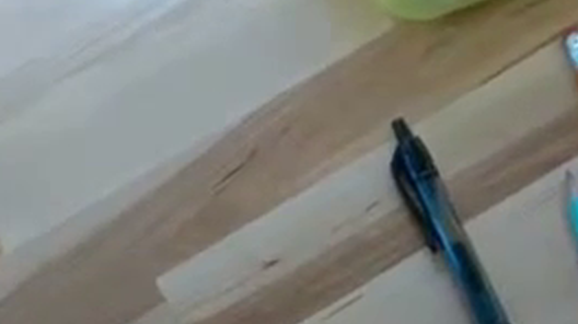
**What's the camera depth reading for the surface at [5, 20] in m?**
Roughly 0.340 m

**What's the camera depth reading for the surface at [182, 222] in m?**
Roughly 0.276 m

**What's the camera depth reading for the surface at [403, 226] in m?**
Roughly 0.270 m

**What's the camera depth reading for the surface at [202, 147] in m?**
Roughly 0.293 m

